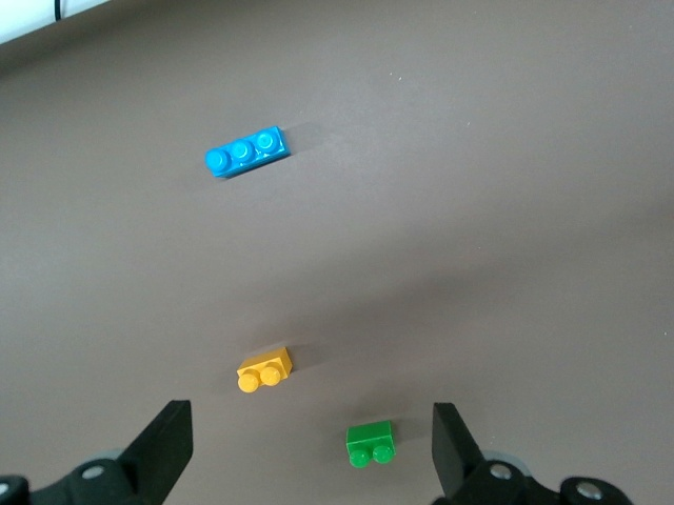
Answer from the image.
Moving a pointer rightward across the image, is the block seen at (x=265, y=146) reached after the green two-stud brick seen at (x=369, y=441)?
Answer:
no
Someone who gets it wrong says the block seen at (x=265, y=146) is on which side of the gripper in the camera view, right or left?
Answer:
right
